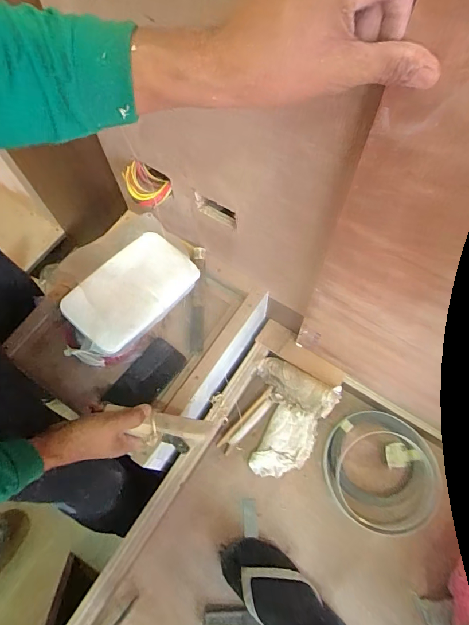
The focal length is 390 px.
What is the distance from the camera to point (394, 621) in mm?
696

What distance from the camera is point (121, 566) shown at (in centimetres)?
70.9

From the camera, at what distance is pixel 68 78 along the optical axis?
266 mm

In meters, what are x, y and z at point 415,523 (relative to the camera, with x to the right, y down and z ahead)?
(0.336, 0.390, 0.727)

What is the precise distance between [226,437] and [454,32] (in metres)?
0.692

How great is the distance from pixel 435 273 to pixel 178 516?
65.3 cm

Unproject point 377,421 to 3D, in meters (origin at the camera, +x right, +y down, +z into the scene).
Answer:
(0.299, 0.227, 0.820)

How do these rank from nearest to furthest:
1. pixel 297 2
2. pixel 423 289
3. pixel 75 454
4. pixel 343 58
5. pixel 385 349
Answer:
1. pixel 297 2
2. pixel 343 58
3. pixel 423 289
4. pixel 75 454
5. pixel 385 349

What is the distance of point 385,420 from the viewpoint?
816mm

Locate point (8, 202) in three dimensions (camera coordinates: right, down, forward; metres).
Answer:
(-0.807, -0.395, 1.404)

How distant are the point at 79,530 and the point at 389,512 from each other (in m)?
0.890

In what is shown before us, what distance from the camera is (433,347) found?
552 mm

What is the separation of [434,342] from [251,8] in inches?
17.98

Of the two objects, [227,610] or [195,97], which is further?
[227,610]

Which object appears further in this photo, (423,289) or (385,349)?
(385,349)

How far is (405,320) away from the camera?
54.2 centimetres

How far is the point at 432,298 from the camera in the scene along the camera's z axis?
47.0cm

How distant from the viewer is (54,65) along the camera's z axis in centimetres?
26.3

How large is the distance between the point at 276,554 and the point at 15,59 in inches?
31.47

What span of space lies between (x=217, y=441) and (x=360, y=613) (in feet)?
1.279

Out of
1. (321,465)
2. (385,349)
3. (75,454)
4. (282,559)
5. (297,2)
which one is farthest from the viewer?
(321,465)

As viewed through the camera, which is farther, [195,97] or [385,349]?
[385,349]

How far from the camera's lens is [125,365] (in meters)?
0.712
